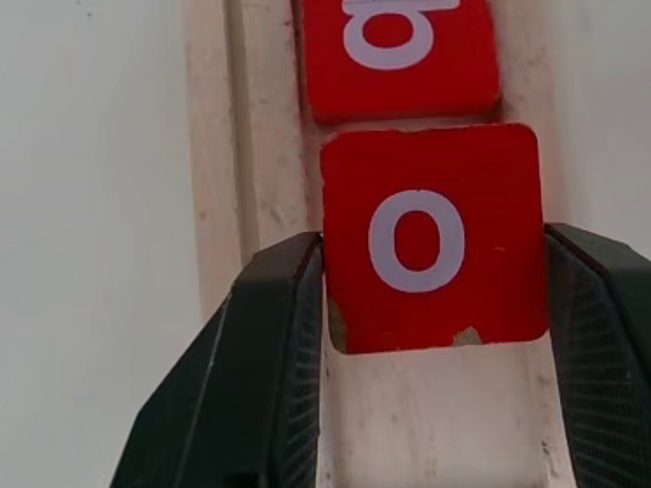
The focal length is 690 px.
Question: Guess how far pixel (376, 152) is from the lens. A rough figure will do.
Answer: 10 cm

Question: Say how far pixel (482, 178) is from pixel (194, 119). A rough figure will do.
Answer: 5 cm

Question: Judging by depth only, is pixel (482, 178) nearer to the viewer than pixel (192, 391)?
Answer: No

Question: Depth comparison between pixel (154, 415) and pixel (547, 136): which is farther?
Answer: Pixel (547, 136)

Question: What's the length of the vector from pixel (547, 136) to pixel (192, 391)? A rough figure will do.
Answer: 8 cm

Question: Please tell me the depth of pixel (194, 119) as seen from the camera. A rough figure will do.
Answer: 12 cm

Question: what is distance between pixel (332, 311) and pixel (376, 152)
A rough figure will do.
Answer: 2 cm

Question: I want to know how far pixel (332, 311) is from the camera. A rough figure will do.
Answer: 10 cm

